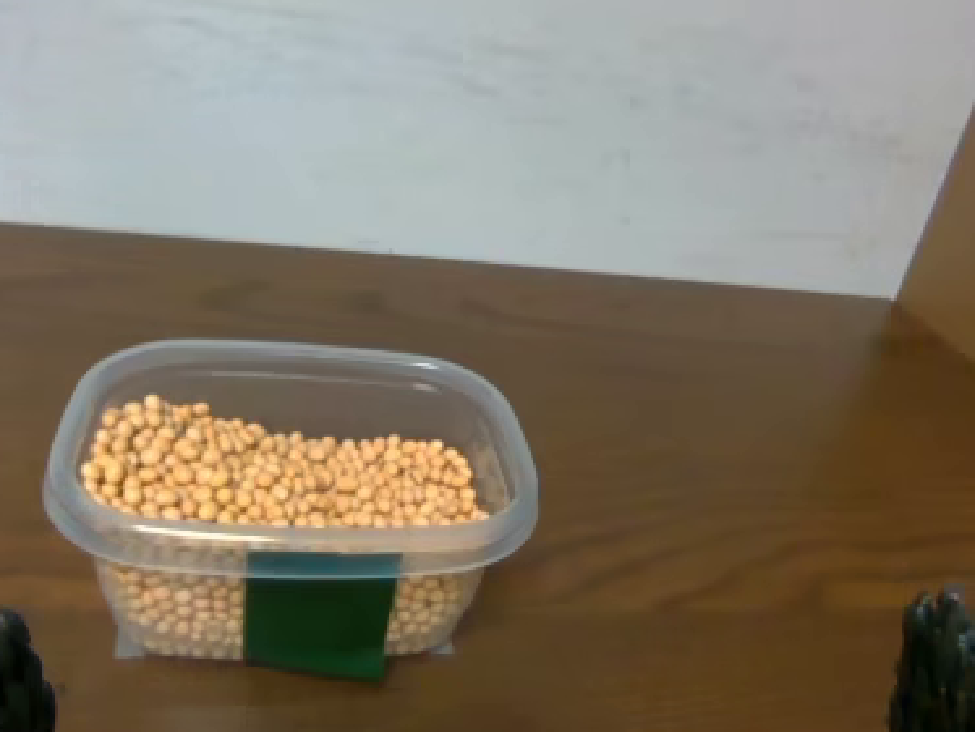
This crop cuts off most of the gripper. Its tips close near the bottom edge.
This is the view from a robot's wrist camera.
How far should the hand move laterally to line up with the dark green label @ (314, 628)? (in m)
Best guess: 0.047 metres to the left.
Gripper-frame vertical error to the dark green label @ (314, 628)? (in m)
You'd move 0.113 metres down.
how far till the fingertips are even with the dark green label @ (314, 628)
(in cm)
About 15.0 centimetres along the axis.
